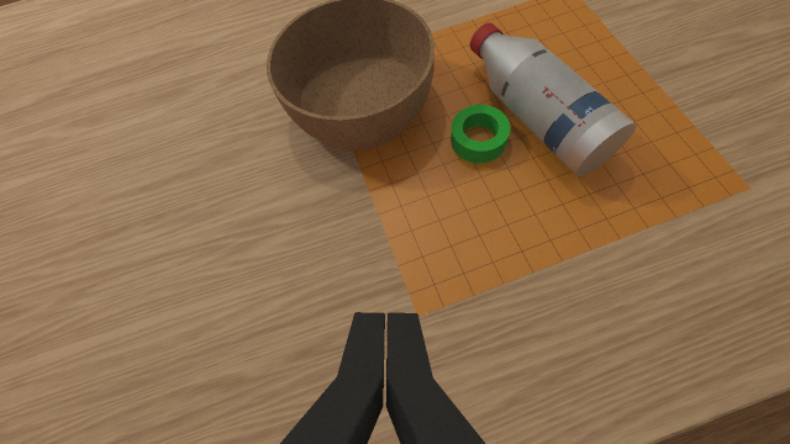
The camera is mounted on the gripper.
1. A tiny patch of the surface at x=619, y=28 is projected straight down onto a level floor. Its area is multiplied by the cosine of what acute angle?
0°
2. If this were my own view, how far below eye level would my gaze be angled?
64°
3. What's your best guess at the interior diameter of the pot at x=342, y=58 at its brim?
143mm
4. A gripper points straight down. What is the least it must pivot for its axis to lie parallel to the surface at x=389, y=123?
6°
